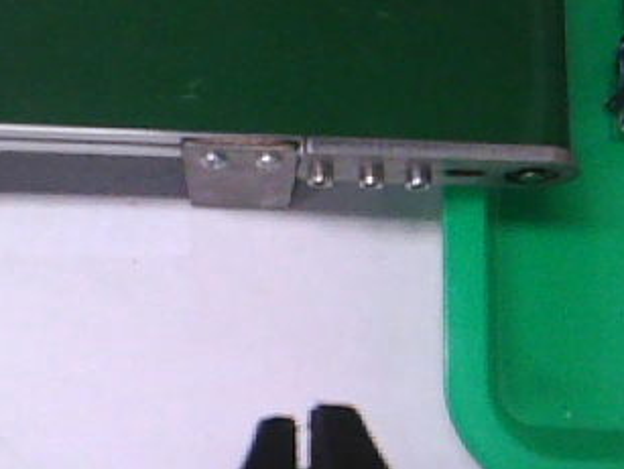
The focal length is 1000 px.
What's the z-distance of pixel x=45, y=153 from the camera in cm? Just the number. 28.2
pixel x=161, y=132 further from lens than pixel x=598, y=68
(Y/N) N
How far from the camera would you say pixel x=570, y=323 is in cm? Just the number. 33.8
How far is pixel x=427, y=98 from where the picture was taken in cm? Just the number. 28.4
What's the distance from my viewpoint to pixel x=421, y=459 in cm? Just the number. 32.1
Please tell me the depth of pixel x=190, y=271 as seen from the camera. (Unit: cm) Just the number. 33.3
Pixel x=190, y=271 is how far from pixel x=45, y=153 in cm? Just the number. 7.1
